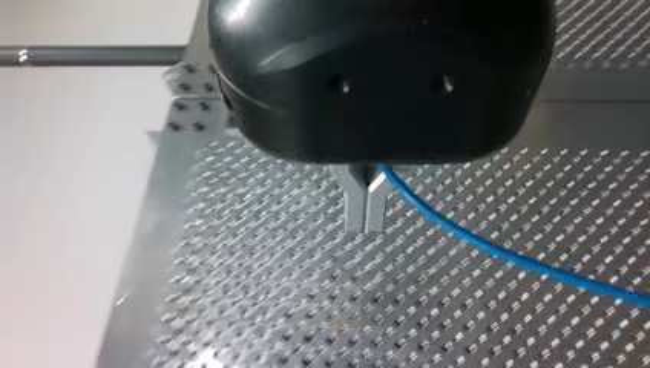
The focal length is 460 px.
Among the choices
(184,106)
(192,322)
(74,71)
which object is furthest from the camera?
(74,71)

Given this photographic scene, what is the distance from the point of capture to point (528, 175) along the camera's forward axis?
477 mm

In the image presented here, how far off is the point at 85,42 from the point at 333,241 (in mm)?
484

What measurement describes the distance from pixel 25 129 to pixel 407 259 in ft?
1.605

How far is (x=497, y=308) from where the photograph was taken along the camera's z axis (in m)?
0.416

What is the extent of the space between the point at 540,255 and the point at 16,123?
0.623m

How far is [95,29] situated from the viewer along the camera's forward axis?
0.673 m

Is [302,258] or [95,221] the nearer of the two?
[302,258]

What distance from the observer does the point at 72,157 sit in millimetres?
547

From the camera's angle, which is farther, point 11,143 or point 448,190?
point 11,143

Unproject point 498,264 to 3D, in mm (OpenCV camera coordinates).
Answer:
(157, 61, 434)

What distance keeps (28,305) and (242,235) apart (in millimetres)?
219

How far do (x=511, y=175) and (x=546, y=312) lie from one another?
0.141 metres

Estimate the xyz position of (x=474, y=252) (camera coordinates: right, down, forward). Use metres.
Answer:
(0.137, 0.051, 0.444)

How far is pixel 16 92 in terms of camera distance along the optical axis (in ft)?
2.005

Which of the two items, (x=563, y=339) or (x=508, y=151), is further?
(x=508, y=151)

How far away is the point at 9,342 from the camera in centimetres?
44.3

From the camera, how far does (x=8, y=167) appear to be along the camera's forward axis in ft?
1.793

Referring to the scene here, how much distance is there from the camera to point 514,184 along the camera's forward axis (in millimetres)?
473

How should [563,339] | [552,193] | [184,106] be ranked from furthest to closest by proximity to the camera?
[184,106] > [552,193] > [563,339]

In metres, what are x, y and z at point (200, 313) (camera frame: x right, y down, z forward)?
(-0.122, 0.107, 0.436)

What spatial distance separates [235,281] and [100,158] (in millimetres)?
234

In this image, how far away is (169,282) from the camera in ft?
1.489
